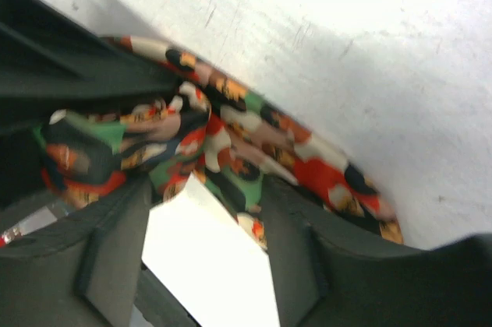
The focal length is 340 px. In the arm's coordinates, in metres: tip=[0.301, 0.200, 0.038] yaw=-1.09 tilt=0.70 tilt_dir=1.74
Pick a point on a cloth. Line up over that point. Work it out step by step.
Cloth: pixel (210, 132)
Spot straight below the gripper: (223, 164)
Error right in the image ~ -0.009 m
Error up in the image ~ 0.014 m
Image right, in the arm's axes = (cos(yaw), sin(yaw)) = (cos(-1.09), sin(-1.09)) = (0.462, -0.887)
Image up, in the arm's axes = (-sin(yaw), cos(yaw)) = (0.887, 0.462)
Move = error right * image right + error up * image up = -0.009 * (0.462, -0.887) + 0.014 * (0.887, 0.462) = (0.008, 0.014) m
Goal = tip + move = (0.301, 0.200) + (0.008, 0.014) = (0.309, 0.214) m
Length of the move = sqrt(0.008**2 + 0.014**2) = 0.016 m
Already lined up (within 0.02 m)? 0.016 < 0.02, so yes
